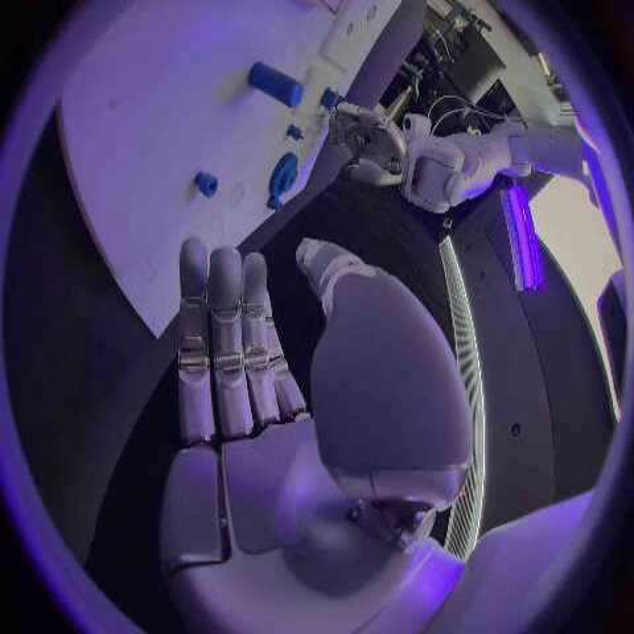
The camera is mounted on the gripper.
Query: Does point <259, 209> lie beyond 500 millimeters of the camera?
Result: no
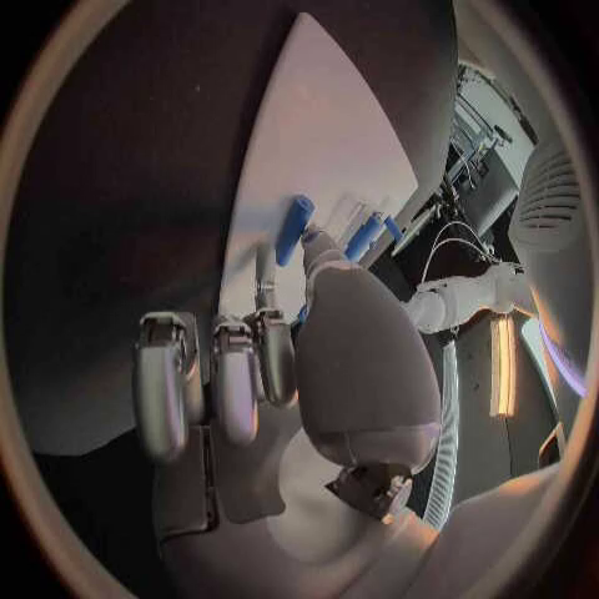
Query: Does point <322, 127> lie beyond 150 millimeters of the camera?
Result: no
